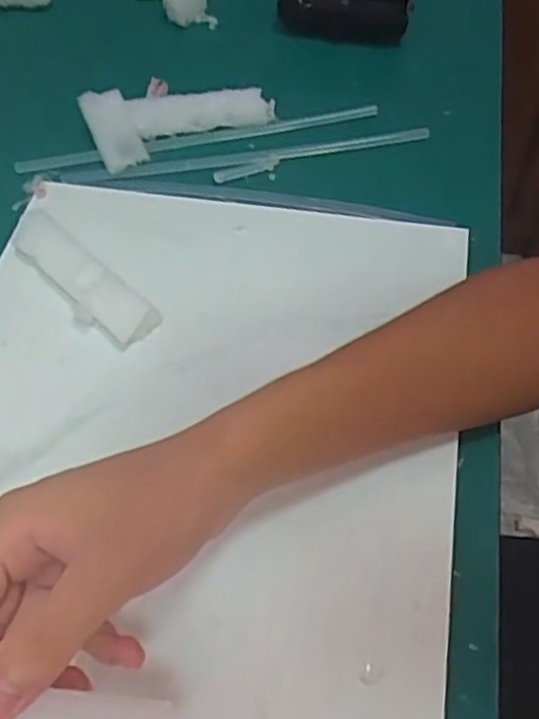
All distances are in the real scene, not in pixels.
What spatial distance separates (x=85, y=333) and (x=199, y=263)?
0.083 m

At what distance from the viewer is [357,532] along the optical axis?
0.376 meters

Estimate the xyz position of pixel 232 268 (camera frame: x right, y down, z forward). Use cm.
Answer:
(-2.3, -6.0, 46.1)

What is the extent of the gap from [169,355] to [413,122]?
26.9 cm

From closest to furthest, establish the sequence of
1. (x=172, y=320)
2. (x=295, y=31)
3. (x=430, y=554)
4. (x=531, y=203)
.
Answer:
(x=430, y=554) → (x=172, y=320) → (x=295, y=31) → (x=531, y=203)

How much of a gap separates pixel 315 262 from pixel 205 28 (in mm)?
285

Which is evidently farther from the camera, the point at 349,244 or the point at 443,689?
the point at 349,244

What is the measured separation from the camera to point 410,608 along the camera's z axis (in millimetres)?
353

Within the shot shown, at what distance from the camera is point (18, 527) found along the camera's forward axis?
11.02 inches

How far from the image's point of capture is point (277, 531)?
37.7 centimetres

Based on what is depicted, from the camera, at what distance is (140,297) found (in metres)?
0.443

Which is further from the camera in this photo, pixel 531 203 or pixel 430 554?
pixel 531 203

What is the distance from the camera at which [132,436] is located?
0.407 metres

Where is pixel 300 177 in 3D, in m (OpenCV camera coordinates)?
(0.023, -0.137, 0.523)

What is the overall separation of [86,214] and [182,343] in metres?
0.124

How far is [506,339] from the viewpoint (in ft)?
1.175

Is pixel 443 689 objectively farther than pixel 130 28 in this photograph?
No

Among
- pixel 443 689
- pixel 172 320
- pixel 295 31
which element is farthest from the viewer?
pixel 295 31

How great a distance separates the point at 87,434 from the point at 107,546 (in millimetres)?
149

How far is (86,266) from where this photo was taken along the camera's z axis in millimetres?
457

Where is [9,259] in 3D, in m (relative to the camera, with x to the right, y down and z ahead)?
(-0.163, -0.065, 0.465)

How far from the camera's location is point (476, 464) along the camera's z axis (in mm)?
392

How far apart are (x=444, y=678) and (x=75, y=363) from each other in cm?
26.1
